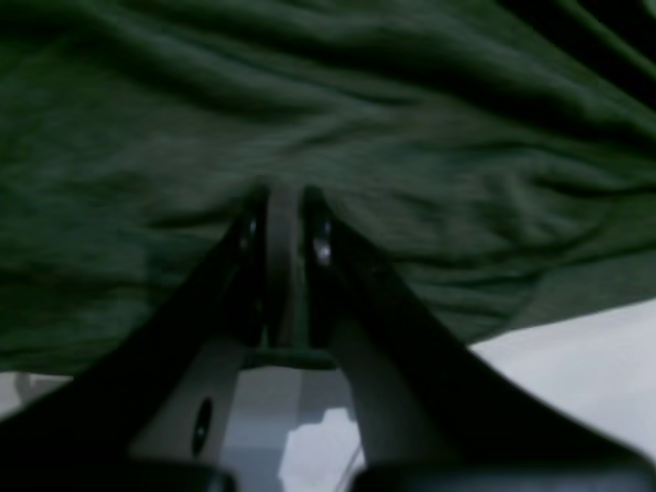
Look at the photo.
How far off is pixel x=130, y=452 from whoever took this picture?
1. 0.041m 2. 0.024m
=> 1
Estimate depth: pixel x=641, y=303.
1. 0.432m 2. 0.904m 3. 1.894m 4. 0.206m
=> 4
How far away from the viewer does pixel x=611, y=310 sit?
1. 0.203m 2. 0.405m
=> 1
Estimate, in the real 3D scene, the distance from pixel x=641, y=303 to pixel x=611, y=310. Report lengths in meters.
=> 0.017m
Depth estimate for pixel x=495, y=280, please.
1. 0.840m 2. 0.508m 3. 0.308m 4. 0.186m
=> 4
